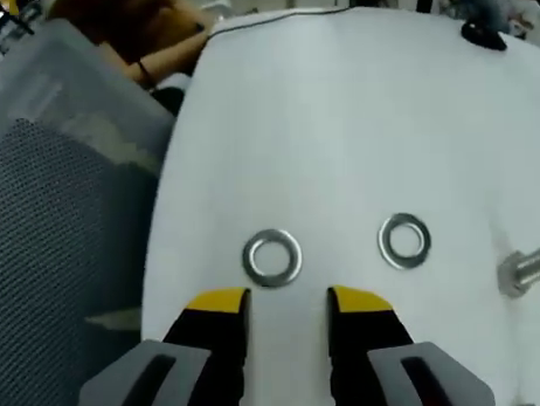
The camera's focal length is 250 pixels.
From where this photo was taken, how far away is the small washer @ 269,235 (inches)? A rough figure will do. 6 inches
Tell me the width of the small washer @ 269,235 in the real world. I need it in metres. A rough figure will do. 0.03 metres
